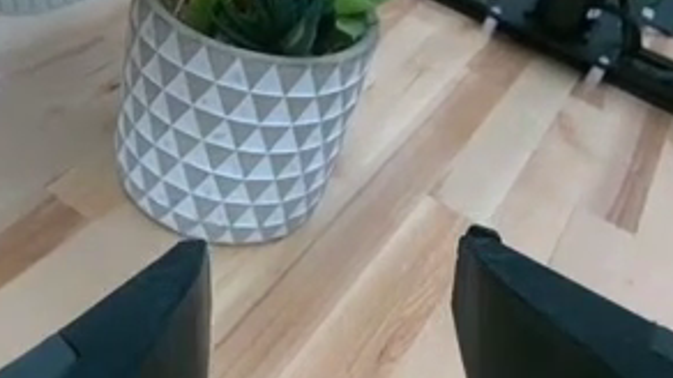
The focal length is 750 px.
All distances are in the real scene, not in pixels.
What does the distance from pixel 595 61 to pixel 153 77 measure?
1.587ft

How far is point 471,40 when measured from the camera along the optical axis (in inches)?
28.19

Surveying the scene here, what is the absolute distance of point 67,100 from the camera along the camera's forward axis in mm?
476

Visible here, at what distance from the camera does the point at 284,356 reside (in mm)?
379

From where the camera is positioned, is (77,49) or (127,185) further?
(77,49)

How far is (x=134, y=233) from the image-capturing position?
0.408 m

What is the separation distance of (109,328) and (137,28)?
1.049 feet

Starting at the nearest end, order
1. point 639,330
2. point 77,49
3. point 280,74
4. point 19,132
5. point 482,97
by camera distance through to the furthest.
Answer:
point 639,330 → point 280,74 → point 19,132 → point 77,49 → point 482,97

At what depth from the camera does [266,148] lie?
1.241 ft

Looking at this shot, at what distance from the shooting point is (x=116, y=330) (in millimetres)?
75

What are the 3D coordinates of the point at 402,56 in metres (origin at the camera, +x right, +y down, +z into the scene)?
(0.056, -0.116, 0.653)

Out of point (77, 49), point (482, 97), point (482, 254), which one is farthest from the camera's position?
point (482, 97)

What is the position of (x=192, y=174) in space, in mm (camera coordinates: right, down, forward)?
(-76, -8, 389)

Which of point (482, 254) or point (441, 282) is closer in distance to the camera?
point (482, 254)

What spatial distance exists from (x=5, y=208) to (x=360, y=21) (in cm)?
21.5

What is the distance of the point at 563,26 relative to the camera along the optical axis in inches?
28.24

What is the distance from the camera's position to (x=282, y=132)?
0.374 meters

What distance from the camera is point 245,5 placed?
346 mm

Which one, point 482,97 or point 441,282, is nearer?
point 441,282

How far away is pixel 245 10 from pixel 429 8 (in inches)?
17.00

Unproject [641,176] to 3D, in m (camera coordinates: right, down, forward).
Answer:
(0.237, -0.011, 0.612)

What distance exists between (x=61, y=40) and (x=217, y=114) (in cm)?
22.8

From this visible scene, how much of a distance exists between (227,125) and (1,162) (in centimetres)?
15.0
